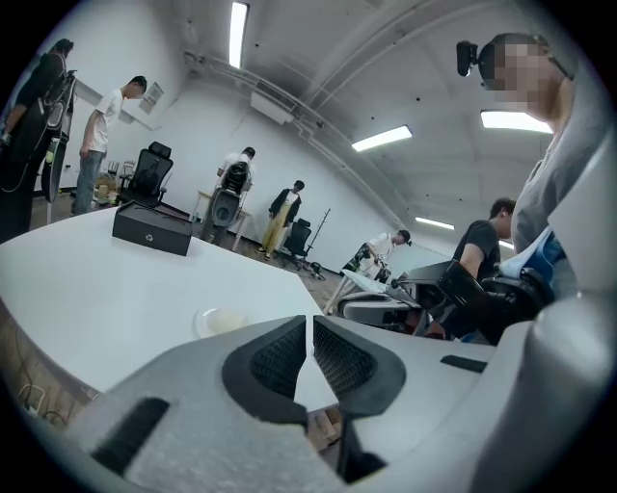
The distance between the lens and the spot at pixel (273, 259) is 3.13 m.
Looking through the camera, the spot at pixel (311, 190) is about 3.61 m away.
Relative to the camera, the spot at pixel (273, 258) sits at a depth of 3.16 m.
Measured in 3D, the distance from the spot at pixel (273, 259) to the spot at pixel (311, 190) is 1.99 m.
From the lens, the spot at pixel (265, 251) is about 3.19 m away.
The camera is separated from the spot at pixel (376, 131) by 2.56 m.
